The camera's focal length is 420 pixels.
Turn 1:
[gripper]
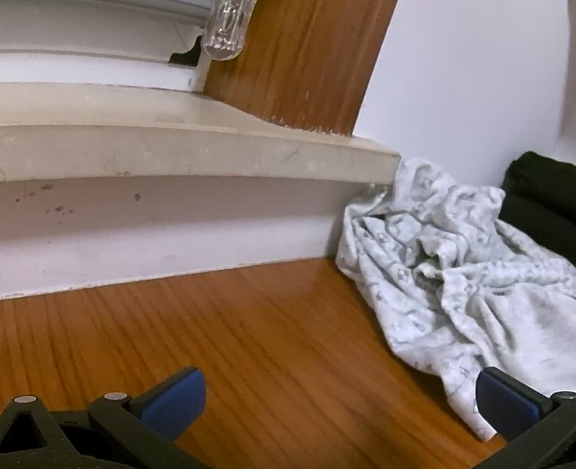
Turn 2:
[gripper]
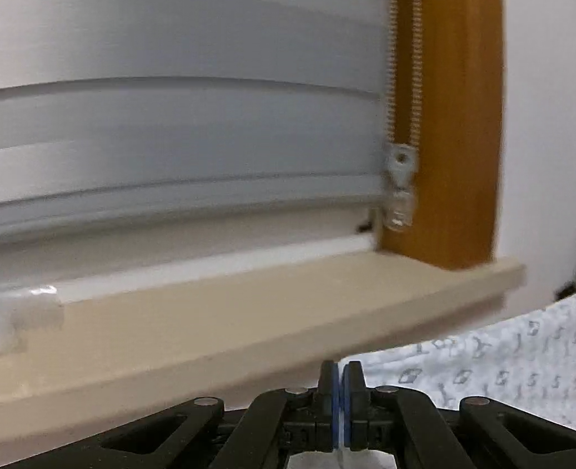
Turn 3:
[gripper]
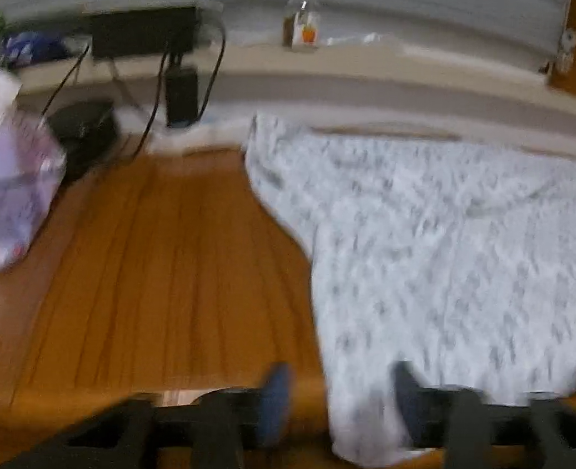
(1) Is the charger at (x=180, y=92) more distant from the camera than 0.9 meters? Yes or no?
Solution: No
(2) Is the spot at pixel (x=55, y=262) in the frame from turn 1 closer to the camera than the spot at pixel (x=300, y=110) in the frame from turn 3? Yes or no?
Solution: Yes
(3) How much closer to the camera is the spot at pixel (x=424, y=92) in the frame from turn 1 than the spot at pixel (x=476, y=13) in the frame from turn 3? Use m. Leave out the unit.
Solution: 0.215
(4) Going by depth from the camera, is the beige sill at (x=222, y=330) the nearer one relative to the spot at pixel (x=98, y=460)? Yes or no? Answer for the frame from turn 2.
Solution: No
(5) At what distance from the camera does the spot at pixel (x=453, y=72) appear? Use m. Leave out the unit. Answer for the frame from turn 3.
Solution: 0.507
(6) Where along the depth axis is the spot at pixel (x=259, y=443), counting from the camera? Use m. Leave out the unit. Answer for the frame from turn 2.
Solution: 0.071
